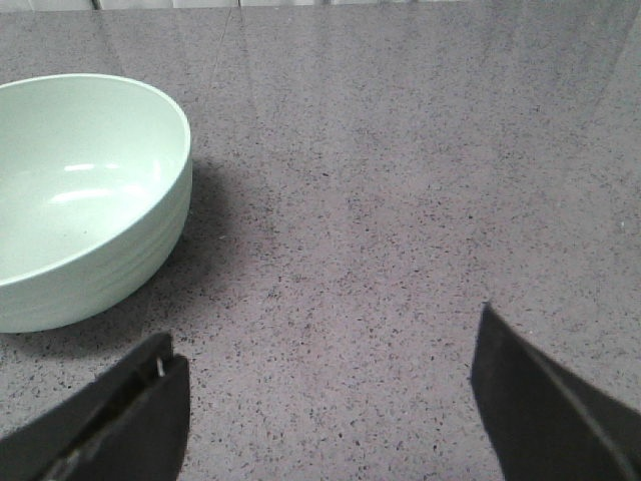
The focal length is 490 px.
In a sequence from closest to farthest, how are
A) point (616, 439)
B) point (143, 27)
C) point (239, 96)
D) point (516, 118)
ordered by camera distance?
1. point (616, 439)
2. point (516, 118)
3. point (239, 96)
4. point (143, 27)

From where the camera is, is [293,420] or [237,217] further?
[237,217]

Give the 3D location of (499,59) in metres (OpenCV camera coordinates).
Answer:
(0.203, -0.189, 0.554)

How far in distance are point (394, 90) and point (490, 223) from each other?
20.2 centimetres

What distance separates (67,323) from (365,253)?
19.9cm

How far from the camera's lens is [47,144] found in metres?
0.380

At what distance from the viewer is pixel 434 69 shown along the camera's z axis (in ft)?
1.786

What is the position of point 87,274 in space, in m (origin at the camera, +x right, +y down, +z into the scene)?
(-0.117, 0.023, 0.253)

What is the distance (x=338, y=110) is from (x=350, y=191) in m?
0.121

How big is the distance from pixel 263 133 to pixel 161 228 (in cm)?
21.2

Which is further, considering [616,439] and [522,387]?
[522,387]

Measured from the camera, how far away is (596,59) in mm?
549

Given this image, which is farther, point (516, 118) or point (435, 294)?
point (516, 118)

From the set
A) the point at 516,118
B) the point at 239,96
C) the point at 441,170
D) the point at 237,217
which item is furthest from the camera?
the point at 239,96

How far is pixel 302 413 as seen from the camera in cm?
28.3

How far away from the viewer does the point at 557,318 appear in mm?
322

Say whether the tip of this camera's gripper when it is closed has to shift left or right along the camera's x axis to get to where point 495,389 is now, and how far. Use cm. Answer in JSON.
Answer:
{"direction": "right", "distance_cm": 3.3}

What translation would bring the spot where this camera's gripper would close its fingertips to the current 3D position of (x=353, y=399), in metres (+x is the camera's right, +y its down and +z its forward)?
(0.018, 0.067, 0.172)

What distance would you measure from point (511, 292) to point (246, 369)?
0.603 ft

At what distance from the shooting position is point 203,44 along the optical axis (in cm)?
59.7

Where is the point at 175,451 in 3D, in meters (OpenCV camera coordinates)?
(-0.031, 0.048, 0.108)

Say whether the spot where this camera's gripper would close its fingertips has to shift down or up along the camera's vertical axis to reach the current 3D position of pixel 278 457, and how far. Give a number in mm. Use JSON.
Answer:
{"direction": "down", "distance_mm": 91}

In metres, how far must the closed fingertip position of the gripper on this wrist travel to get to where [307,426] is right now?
0.180

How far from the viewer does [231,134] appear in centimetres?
47.1

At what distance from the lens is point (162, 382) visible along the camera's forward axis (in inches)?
3.93

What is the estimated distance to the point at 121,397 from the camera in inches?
3.35

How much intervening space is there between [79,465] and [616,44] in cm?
67.4
